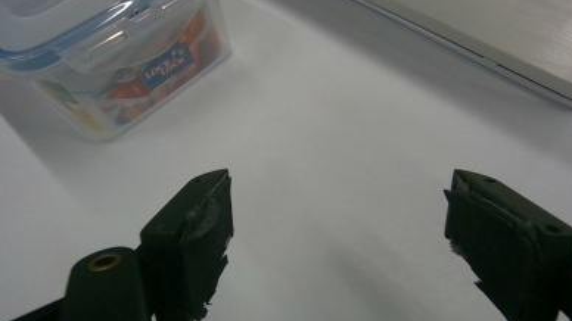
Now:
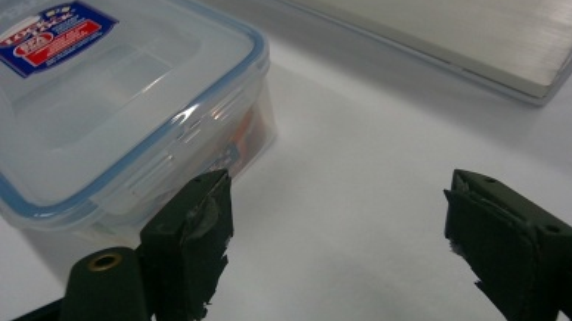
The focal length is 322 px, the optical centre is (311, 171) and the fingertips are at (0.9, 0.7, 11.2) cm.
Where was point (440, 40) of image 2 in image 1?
[475, 32]
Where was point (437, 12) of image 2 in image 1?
[474, 2]
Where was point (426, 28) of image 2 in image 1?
[462, 18]
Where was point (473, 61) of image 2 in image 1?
[510, 56]
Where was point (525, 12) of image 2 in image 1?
[567, 9]
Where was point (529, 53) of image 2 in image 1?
[569, 53]
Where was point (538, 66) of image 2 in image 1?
out of view
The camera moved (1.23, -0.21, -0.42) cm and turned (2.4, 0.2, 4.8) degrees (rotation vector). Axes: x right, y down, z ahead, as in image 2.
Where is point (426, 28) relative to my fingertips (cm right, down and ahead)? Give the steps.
Same point in image 1: (462, 18)
Lens distortion: small
With the camera's turn undone = (462, 18) rotated by (-2.4, -0.2, -4.8) degrees = (445, 23)
Shift in x = 445 - 426 = 19 px
Pixels from centre = 445 - 311 = 134 px
Depth = (focal length * move right - pixels from centre * move ahead) / shift = (322 * 1.23 - 134 * (-0.42)) / 19 = (396.06 - (-56.28)) / 19 = 452.34 / 19 = 23.8 cm
Right of the camera: about 8.6 cm
Down from the camera: about -10.7 cm
Offset = (right, down, depth) - fingertips = (8.6, -10.7, 23.8) - (0.9, 0.7, 11.2) = (7.7, -11.4, 12.6) cm
If I closed now, would that point be between the fingertips? no
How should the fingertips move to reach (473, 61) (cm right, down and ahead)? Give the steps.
Same point in image 1: (510, 56)
Lens distortion: small
With the camera's turn undone = (510, 56) rotated by (-2.4, -0.2, -4.8) degrees = (496, 55)
Shift in x = 496 - 473 = 23 px
Pixels from centre = 496 - 311 = 185 px
Depth = (focal length * move right - pixels from centre * move ahead) / shift = (322 * 1.23 - 185 * (-0.42)) / 23 = (396.06 - (-77.7)) / 23 = 473.76 / 23 = 20.6 cm
Right of the camera: about 10.5 cm
Down from the camera: about -7.2 cm
Offset = (right, down, depth) - fingertips = (10.5, -7.2, 20.6) - (0.9, 0.7, 11.2) = (9.6, -7.9, 9.4) cm
If I closed now, would that point be between the fingertips? no
